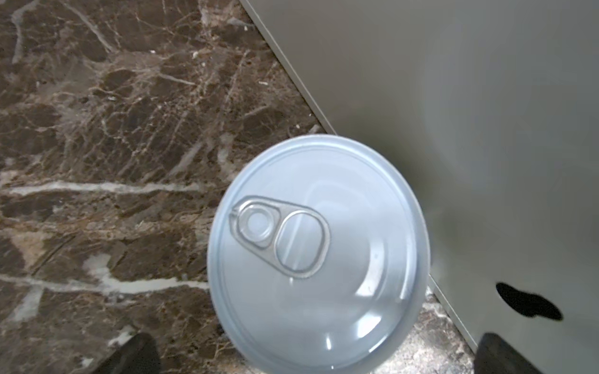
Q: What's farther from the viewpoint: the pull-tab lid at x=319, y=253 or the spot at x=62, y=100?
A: The farther one is the spot at x=62, y=100.
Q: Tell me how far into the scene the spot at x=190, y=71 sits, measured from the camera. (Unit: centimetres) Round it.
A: 17 cm from the camera.
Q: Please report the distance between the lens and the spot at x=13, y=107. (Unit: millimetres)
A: Somewhere near 151 mm.
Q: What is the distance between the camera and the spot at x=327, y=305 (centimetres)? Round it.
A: The camera is 10 cm from the spot at x=327, y=305.
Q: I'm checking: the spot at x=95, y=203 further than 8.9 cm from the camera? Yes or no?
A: Yes.
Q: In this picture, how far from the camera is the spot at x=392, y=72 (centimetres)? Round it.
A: It's 10 cm away.
